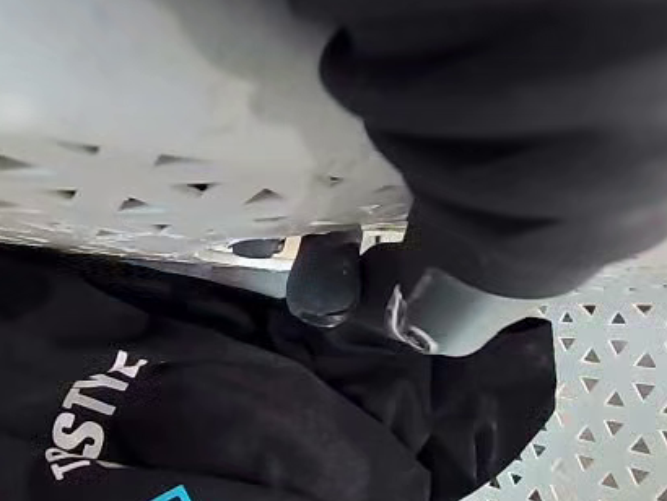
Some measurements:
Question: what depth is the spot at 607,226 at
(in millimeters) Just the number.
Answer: 62

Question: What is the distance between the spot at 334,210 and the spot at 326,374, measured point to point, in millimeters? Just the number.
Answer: 123

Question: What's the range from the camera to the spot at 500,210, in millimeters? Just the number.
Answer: 64

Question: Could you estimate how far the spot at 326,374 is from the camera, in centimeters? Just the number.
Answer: 21.6

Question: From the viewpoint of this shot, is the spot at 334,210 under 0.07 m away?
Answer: no

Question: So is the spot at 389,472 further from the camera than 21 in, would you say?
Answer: no

